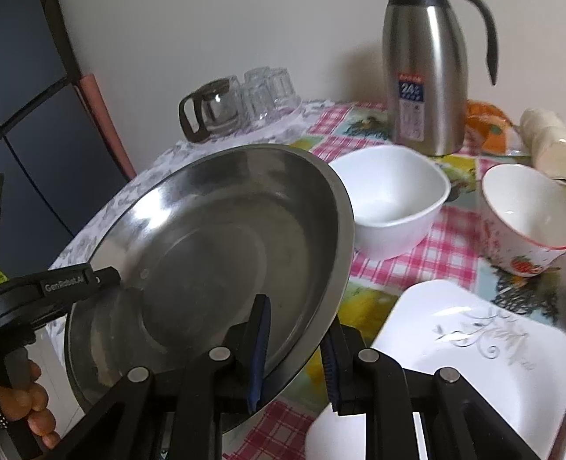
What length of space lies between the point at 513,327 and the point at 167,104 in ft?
3.60

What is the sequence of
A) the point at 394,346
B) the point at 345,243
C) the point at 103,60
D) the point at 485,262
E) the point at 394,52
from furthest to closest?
the point at 103,60
the point at 394,52
the point at 485,262
the point at 394,346
the point at 345,243

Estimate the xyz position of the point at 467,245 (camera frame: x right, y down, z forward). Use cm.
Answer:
(18.2, 1.5, 22.1)

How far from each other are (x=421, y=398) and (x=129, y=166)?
1644 millimetres

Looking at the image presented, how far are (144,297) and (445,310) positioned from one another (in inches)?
9.16

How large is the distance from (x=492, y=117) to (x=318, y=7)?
1.325 feet

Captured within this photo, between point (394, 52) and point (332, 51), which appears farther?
point (332, 51)

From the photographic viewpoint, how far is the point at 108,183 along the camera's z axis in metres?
1.18

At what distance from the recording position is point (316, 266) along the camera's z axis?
14.6 cm

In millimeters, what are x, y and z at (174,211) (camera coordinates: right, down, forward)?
(-100, -17, 233)

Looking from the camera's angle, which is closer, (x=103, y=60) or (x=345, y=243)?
(x=345, y=243)

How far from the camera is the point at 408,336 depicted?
0.543ft

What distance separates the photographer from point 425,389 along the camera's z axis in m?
0.06

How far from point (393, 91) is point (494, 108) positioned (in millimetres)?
212

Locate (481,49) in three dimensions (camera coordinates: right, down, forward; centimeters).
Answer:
(35.9, -33.1, 30.7)

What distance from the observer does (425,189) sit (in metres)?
0.23

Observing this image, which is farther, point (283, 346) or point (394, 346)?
point (394, 346)

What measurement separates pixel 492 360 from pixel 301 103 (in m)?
0.60

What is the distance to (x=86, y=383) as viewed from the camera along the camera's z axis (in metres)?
0.12

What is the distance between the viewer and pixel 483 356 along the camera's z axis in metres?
0.14

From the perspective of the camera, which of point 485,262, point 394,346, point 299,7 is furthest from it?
point 299,7

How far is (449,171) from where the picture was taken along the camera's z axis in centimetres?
30.2

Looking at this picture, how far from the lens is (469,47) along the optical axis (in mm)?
318
